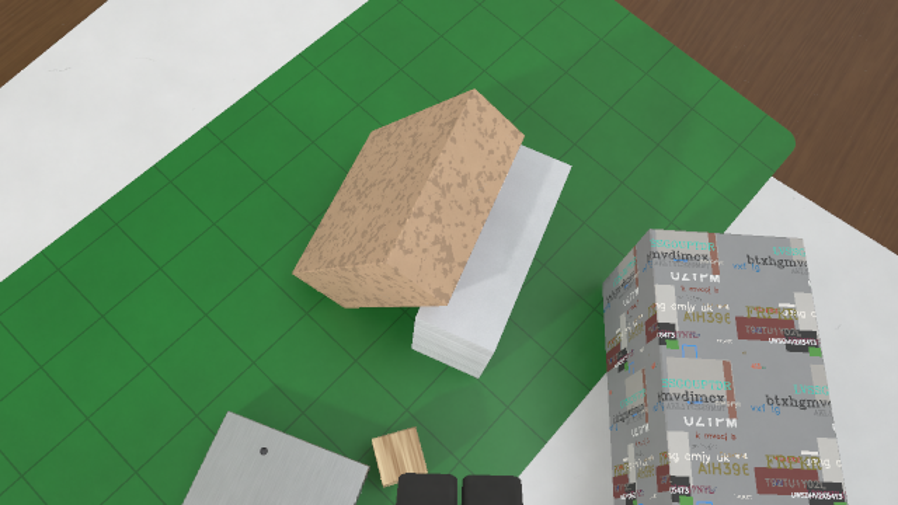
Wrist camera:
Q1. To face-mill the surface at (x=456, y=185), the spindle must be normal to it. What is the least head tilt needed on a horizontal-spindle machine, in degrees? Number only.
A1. 55

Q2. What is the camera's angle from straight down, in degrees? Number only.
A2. 22

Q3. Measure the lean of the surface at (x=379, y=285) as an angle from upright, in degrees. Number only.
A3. 0

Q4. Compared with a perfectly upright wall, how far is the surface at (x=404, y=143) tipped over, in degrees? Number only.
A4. 35

